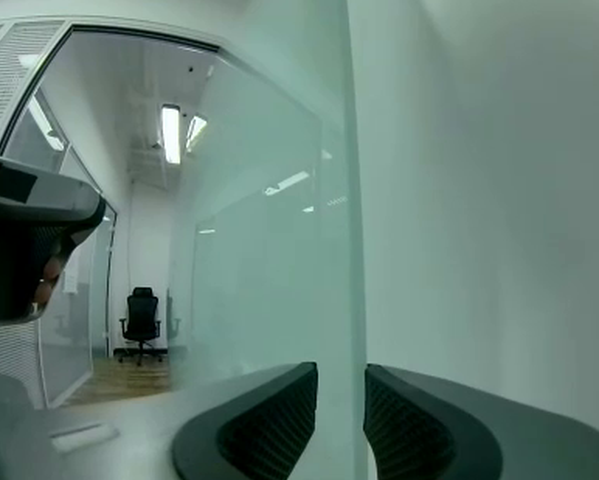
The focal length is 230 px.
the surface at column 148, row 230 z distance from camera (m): 3.92
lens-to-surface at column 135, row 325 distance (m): 3.05
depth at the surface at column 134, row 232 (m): 3.81
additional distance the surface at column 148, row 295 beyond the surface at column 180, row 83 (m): 0.69
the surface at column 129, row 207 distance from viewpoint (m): 3.88
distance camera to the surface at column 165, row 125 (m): 2.42
